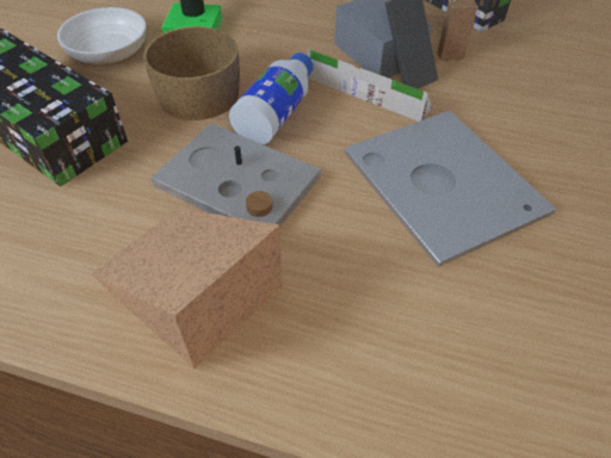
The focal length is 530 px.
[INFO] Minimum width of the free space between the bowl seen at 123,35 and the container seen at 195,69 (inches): 2.2
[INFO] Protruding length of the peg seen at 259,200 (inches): 0.4
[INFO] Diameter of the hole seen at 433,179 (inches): 1.8
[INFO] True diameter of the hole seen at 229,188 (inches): 0.9
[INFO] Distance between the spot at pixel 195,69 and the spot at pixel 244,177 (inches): 8.3
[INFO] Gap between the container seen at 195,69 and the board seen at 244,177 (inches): 0.8
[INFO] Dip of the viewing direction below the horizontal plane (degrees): 51
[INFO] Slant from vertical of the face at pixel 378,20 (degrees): 90
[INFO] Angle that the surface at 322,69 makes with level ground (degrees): 90
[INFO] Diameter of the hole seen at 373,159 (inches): 0.9
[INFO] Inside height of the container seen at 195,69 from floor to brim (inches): 2.2
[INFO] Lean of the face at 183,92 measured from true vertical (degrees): 2
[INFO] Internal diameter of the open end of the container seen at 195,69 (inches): 3.9
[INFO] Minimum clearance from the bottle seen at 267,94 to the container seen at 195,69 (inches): 0.9
